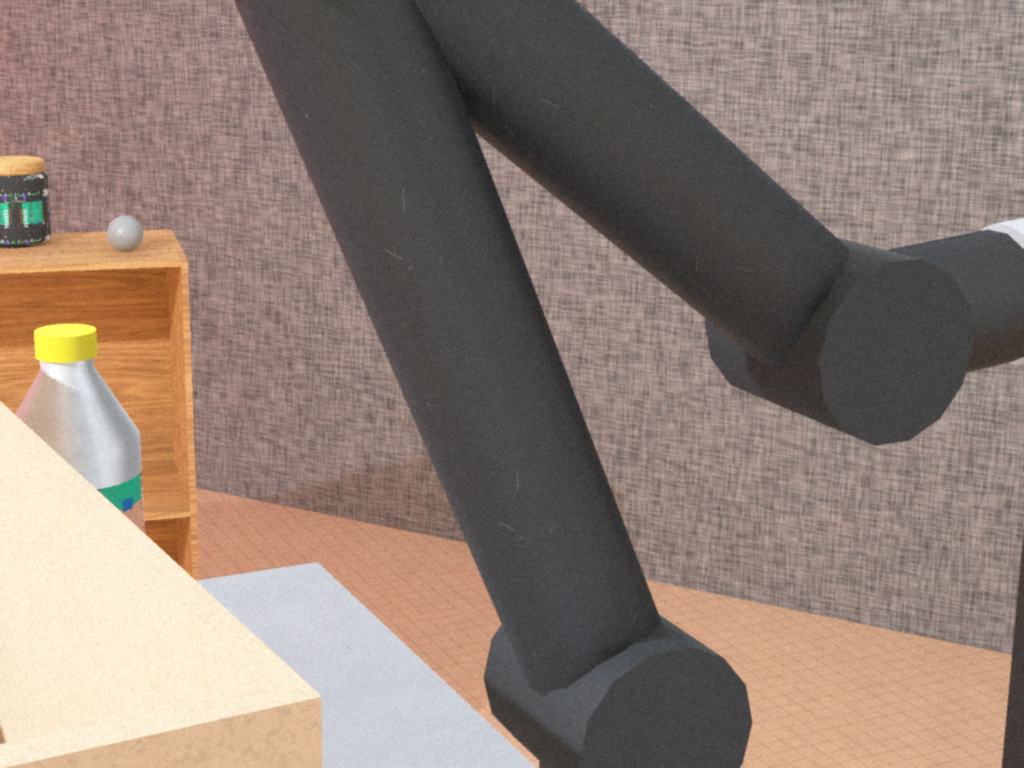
**i need the depth for pixel [706, 349]**
3.394 m

**Depth reading at pixel [659, 68]?**
3.314 m

**Judging from the image, how far is pixel [659, 68] from pixel [637, 437]?**
0.754 m

**Let me know the depth of pixel [525, 729].**
0.560 m

**Find the depth of pixel [547, 625].**
0.527 m

**Work out how far pixel [637, 437] is from the camera's viewpoint.**
3.513 m

**Tell me how far into the scene pixel [49, 444] sits, measured from the camera.**
0.832 m

**What's the z-distance of pixel [609, 186] from the camera?**
0.511 m

